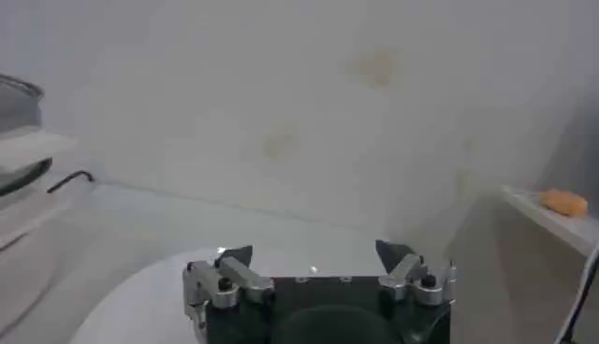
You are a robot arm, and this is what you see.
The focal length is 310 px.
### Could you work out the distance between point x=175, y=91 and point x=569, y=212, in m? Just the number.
0.692

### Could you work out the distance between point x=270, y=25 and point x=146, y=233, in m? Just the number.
0.396

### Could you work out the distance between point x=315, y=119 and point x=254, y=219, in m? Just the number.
0.224

